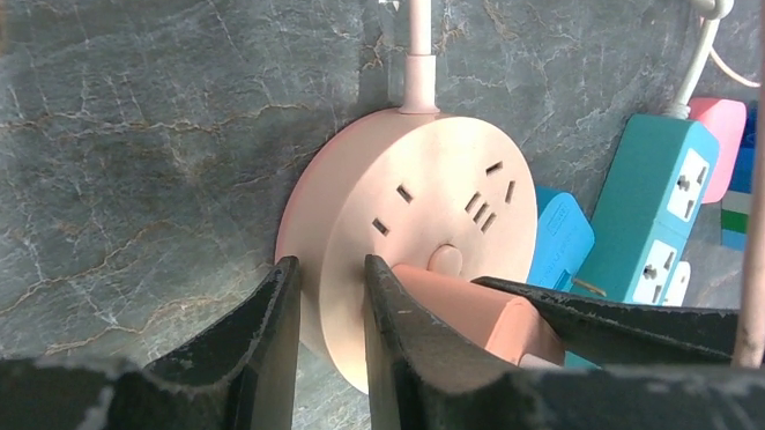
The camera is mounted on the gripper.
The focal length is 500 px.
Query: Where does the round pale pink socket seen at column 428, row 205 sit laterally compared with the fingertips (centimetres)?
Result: right 3.1 centimetres
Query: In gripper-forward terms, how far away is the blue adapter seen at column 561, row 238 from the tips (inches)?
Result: 2.1 inches
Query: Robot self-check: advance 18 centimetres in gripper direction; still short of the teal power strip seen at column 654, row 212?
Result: no
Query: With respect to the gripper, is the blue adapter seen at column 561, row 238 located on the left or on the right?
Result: right
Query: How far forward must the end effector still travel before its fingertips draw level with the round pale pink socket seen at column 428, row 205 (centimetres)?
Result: 2.1 centimetres
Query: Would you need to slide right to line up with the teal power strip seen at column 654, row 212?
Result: yes
